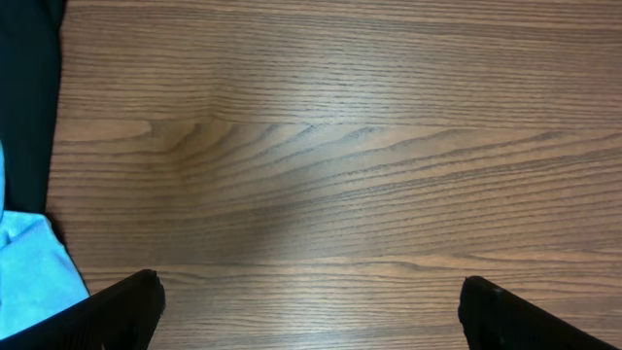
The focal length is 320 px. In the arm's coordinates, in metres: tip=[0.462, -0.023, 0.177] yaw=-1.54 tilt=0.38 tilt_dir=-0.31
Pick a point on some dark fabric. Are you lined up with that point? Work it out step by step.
Dark fabric: at (31, 17)
Where the gripper would land: (283, 193)
Gap right in the image: about -0.177 m
Gap up in the image: about 0.130 m
Image right, in the arm's axes = (cos(yaw), sin(yaw)) = (cos(-1.54), sin(-1.54)) = (0.031, -1.000)
Image up, in the arm's axes = (-sin(yaw), cos(yaw)) = (1.000, 0.031)
Move = gap right * image right + gap up * image up = -0.177 * (0.031, -1.000) + 0.130 * (1.000, 0.031) = (0.125, 0.181) m
Target = tip + move = (0.462, -0.023) + (0.125, 0.181) = (0.587, 0.158) m
Length of the move = sqrt(0.125^2 + 0.181^2) = 0.220 m
Lined up (within 0.02 m)? 0.220 >= 0.02, so no
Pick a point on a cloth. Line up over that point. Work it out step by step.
Cloth: at (42, 286)
Where the gripper would land: (283, 193)
Gap right in the image: about -0.193 m
Gap up in the image: about -0.072 m
Image right, in the arm's axes = (cos(yaw), sin(yaw)) = (cos(-1.54), sin(-1.54)) = (0.031, -1.000)
Image up, in the arm's axes = (-sin(yaw), cos(yaw)) = (1.000, 0.031)
Move = gap right * image right + gap up * image up = -0.193 * (0.031, -1.000) + (-0.072) * (1.000, 0.031) = (-0.078, 0.191) m
Target = tip + move = (0.462, -0.023) + (-0.078, 0.191) = (0.384, 0.168) m
Length of the move = sqrt((-0.078)^2 + 0.191^2) = 0.206 m
Already lined up (within 0.02 m)? 0.206 >= 0.02, so no
